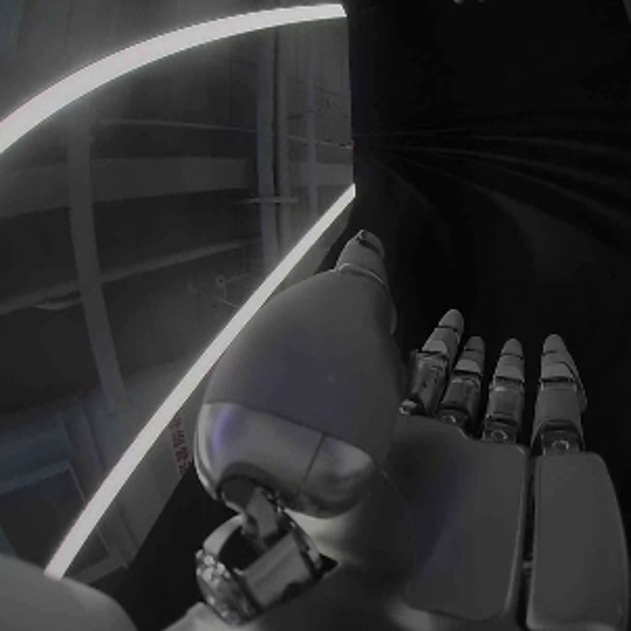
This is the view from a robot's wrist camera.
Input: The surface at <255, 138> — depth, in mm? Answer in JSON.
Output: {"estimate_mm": 2208}
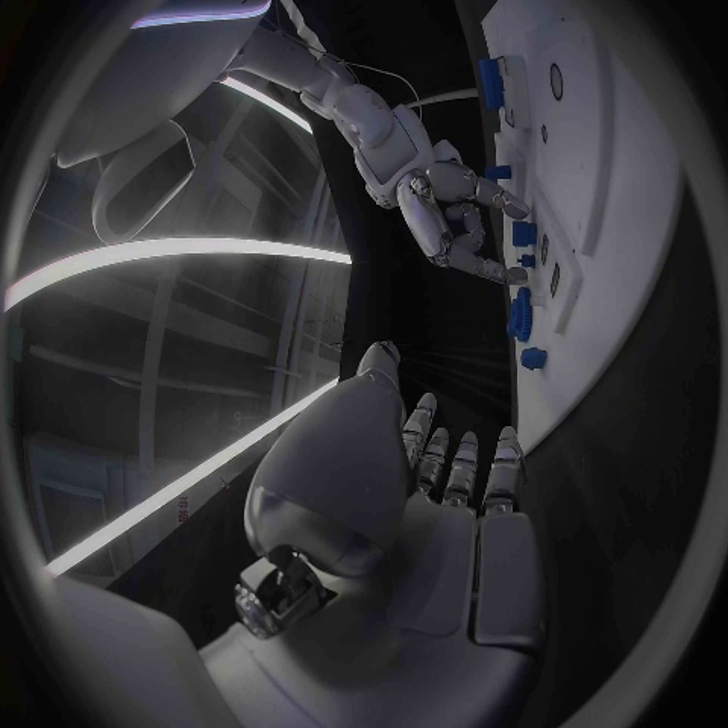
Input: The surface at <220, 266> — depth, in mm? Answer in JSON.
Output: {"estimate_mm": 1719}
